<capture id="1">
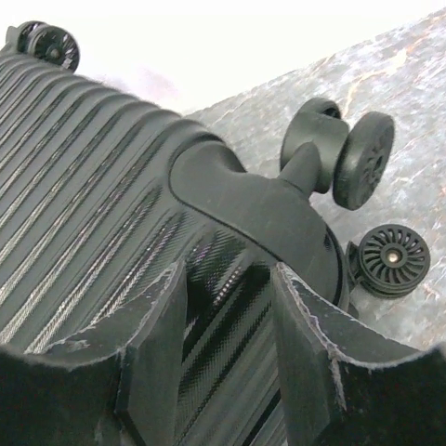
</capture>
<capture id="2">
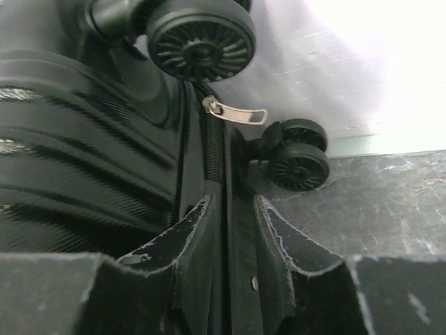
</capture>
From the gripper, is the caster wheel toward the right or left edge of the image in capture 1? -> Left
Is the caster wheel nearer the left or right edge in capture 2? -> Right
